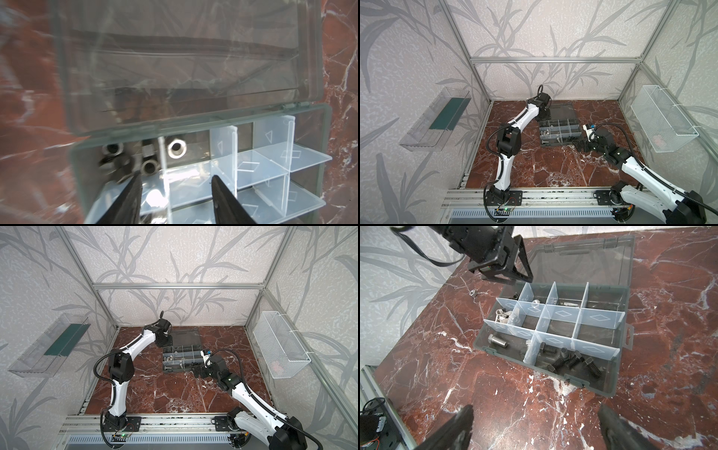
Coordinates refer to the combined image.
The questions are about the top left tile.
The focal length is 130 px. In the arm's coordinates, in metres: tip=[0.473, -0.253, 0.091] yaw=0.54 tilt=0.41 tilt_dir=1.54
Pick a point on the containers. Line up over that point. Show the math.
Containers: pixel (223, 148)
Spot straight below the gripper: (163, 144)
Gap right in the picture ≈ 0.064 m
Gap up in the picture ≈ 0.004 m
Picture right, in the arm's axes = (cos(yaw), sin(yaw)) = (cos(0.54), sin(0.54)) = (0.858, 0.514)
Picture up, in the arm's axes = (-sin(yaw), cos(yaw)) = (-0.514, 0.858)
Move = gap right × picture right + gap up × picture up = 0.064 × (0.858, 0.514) + 0.004 × (-0.514, 0.858) = (0.053, 0.036) m
New position = tip + move = (0.473, -0.253) + (0.053, 0.036) = (0.526, -0.217) m
Length of the move = √(0.053² + 0.036²) = 0.064 m
Lined up before the move (within 0.02 m)? 0.064 ≥ 0.02, so no
